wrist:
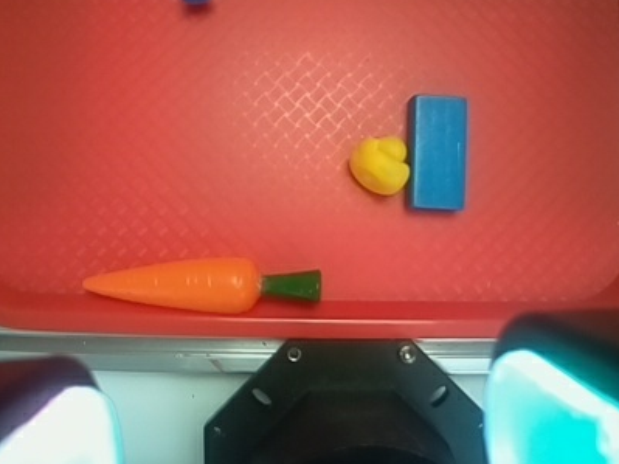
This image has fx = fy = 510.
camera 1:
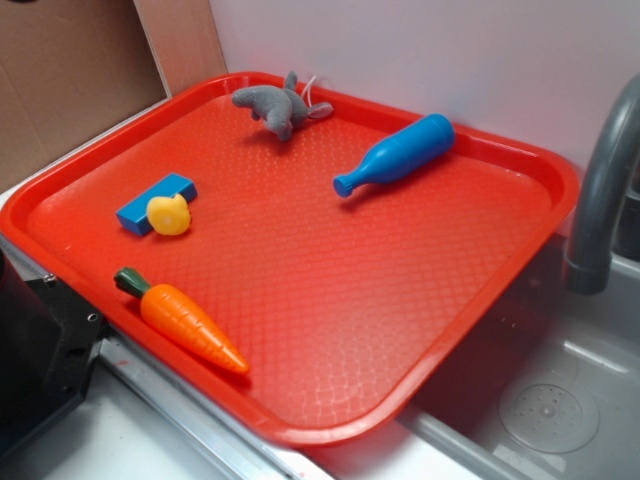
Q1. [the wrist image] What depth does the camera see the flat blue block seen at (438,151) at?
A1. 26.9 cm

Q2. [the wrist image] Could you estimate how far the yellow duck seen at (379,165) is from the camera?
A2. 26.1 cm

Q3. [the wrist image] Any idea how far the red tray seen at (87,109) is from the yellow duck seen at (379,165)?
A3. 16.4 cm

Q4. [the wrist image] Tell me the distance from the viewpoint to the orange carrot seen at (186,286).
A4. 25.7 cm

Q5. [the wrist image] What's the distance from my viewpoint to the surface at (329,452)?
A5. 20.3 cm

